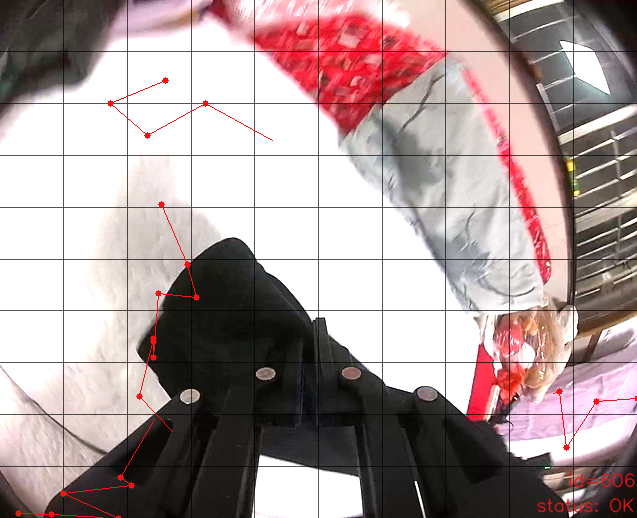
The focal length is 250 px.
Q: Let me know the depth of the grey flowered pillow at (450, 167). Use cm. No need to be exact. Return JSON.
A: {"answer_cm": 34}
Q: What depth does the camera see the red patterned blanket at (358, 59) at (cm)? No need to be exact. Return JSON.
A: {"answer_cm": 34}
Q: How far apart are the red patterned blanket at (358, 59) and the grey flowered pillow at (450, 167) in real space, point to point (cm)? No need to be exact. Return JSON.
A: {"answer_cm": 27}
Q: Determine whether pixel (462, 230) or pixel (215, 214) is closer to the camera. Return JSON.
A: {"answer": "pixel (215, 214)"}
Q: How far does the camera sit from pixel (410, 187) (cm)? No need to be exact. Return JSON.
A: {"answer_cm": 43}
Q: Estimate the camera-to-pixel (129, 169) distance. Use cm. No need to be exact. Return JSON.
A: {"answer_cm": 18}
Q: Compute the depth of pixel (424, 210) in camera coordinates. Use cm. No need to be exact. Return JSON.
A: {"answer_cm": 45}
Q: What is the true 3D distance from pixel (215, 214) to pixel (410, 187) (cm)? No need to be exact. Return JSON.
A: {"answer_cm": 36}
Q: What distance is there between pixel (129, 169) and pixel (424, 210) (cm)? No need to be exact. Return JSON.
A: {"answer_cm": 49}
